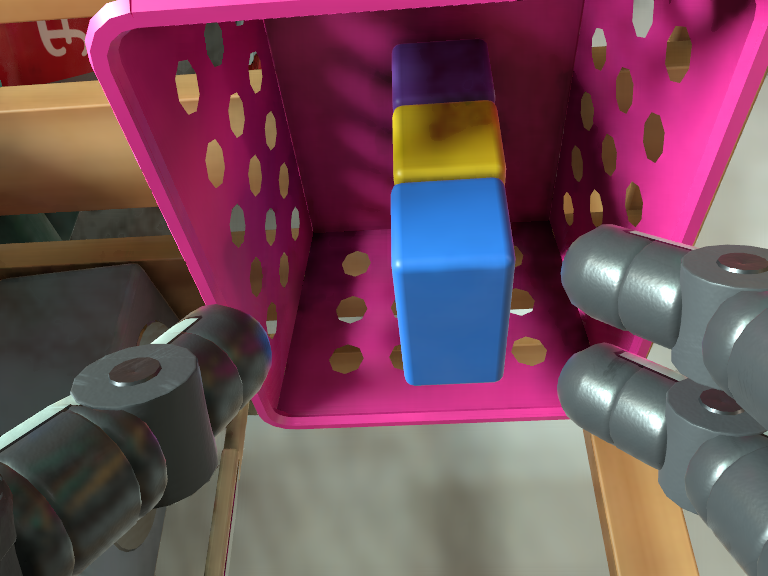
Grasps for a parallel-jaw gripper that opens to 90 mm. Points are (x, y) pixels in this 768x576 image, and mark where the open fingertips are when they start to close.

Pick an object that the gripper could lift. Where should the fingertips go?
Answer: [[360, 249], [540, 240]]

